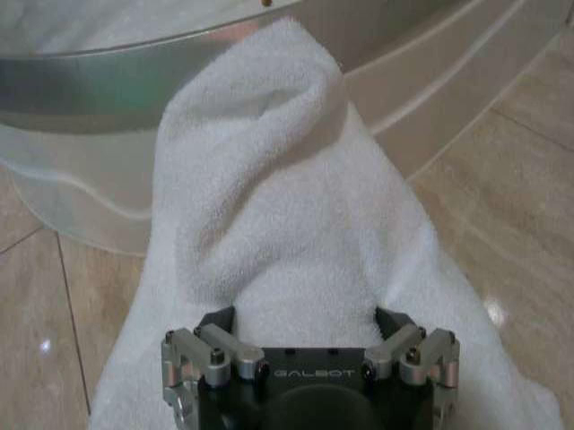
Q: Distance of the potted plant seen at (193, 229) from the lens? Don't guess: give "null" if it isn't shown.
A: null
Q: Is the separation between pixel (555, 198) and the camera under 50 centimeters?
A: Yes.
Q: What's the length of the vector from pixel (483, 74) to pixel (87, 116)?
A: 42.3 centimeters.
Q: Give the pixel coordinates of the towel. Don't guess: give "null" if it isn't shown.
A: (287, 233)
